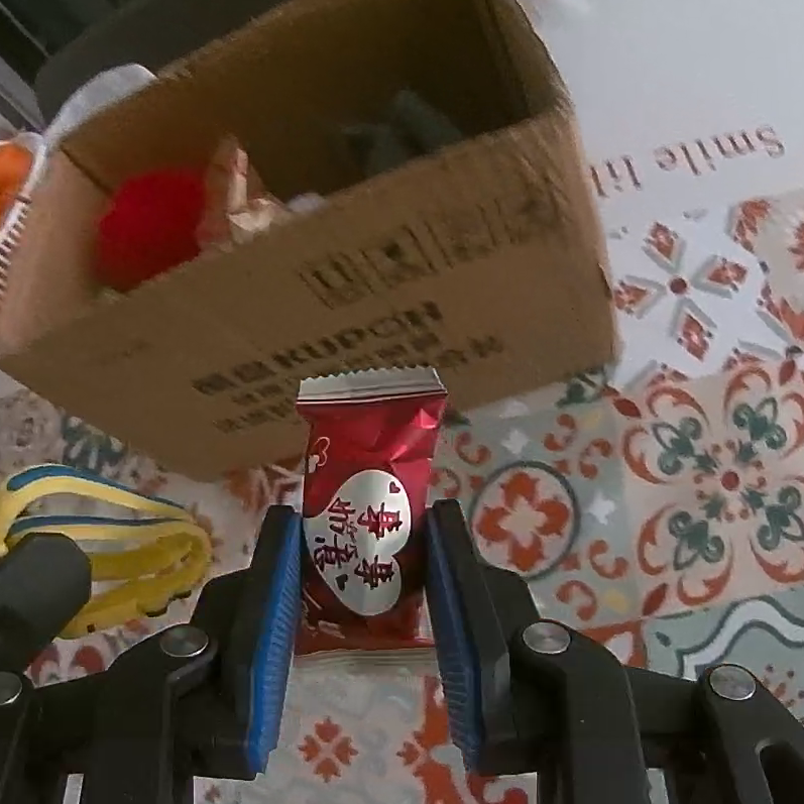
Q1. need width of the red snack packet
[inches] A rough figure will do.
A1. 1 in.

Q2. Which has the larger depth value, the box or the red snack packet?
A2. The box.

Q3. Work out how long the red snack packet is. [inches] A rough figure will do.
A3. 2 in.

